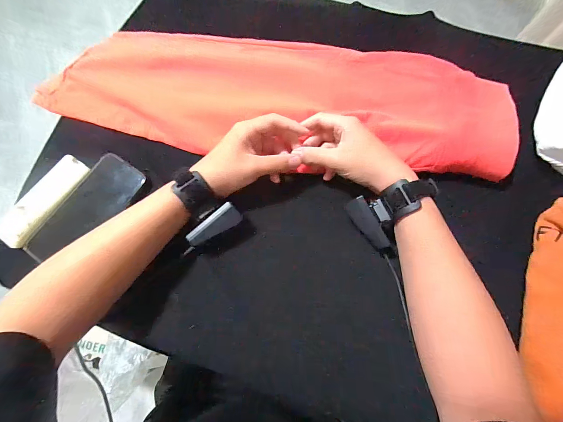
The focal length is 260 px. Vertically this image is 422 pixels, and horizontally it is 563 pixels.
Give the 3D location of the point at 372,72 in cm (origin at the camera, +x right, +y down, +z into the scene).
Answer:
(13.2, -20.0, 37.3)

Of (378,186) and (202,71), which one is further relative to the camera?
(202,71)

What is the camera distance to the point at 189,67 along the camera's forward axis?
1.370 feet

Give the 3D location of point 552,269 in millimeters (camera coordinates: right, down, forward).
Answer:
(296, 64, 281)

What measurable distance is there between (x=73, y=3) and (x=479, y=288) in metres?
2.27

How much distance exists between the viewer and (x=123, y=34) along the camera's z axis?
1.387ft

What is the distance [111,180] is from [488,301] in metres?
0.49

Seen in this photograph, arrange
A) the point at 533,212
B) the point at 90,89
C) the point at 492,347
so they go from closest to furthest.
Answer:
the point at 492,347 → the point at 533,212 → the point at 90,89

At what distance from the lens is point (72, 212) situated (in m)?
0.36

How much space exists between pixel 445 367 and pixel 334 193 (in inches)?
8.70

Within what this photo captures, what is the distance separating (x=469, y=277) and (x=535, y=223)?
0.444 ft

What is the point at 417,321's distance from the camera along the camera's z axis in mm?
277

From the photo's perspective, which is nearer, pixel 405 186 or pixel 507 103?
pixel 405 186

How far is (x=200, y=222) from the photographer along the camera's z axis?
0.31m

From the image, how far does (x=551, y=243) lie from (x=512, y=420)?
0.627 ft

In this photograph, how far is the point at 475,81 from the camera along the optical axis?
1.156ft

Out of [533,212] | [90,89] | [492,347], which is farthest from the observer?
[90,89]

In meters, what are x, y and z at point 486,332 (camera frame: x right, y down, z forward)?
(0.197, 0.117, 0.247)

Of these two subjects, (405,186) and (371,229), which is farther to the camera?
(371,229)

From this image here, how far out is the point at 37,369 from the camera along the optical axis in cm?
22.5

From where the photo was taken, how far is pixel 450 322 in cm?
25.7

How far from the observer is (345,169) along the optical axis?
30.4cm

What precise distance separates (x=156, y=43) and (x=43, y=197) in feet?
0.95
